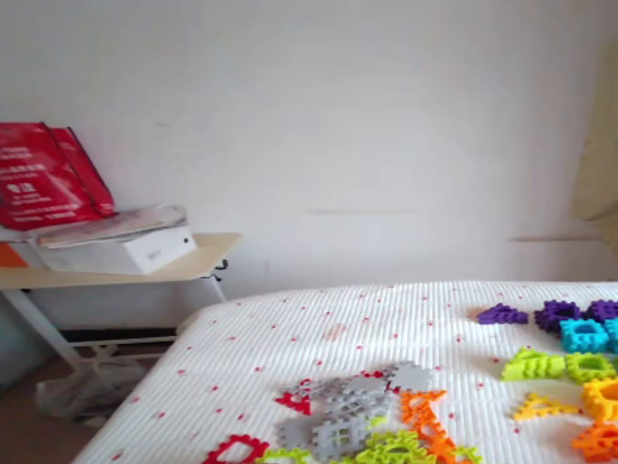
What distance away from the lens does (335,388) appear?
0.476 meters

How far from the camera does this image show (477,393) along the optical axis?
0.423 meters

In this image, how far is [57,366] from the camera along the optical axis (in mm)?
1784

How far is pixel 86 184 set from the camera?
4.755ft

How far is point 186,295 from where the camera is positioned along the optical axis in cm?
165.4

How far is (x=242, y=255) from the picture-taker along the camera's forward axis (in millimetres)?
1567

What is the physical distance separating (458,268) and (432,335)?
0.920 metres

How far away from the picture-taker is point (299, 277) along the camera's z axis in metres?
1.672

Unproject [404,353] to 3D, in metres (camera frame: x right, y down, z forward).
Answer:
(0.125, 0.221, 0.538)

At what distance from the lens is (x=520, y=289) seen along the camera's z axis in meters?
0.660

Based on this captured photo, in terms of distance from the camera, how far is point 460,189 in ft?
4.496

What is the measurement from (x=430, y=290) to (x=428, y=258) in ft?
2.583

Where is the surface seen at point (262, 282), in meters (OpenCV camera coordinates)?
(-0.159, 0.239, 1.553)

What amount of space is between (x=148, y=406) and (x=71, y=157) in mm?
1196

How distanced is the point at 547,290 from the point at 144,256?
40.47 inches

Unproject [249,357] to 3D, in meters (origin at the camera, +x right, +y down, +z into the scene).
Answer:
(-0.087, 0.236, 0.603)

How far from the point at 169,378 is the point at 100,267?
79.1 centimetres

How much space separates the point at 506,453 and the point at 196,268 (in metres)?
1.070
